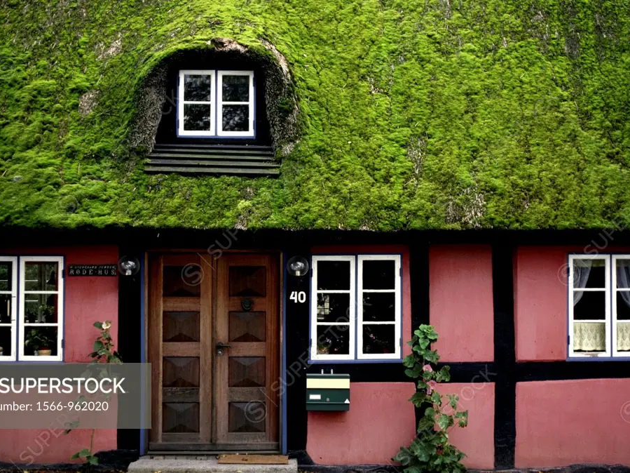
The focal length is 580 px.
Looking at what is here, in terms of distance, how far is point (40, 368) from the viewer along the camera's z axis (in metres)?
7.25

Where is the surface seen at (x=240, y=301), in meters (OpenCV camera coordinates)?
(-0.98, 0.84, 7.60)

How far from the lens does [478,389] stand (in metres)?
7.49

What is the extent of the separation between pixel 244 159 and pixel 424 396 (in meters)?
3.63

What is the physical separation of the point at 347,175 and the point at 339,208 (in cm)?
47

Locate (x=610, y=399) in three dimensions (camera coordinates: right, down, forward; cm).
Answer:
(381, 210, 758)

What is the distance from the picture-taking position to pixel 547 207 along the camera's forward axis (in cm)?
714

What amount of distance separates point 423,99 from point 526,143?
1.42 metres

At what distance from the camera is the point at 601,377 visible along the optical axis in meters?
7.60

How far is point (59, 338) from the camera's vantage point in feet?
24.0

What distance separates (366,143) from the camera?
7.34 m

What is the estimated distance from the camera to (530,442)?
748 cm

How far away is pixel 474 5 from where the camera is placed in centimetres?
835

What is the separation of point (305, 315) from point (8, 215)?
372 centimetres

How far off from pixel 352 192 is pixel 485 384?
300 centimetres

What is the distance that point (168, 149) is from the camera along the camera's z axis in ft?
24.0

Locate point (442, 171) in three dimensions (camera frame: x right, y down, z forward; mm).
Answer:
(1573, -800, 7232)

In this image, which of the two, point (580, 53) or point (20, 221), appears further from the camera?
point (580, 53)

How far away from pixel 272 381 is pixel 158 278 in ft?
6.50
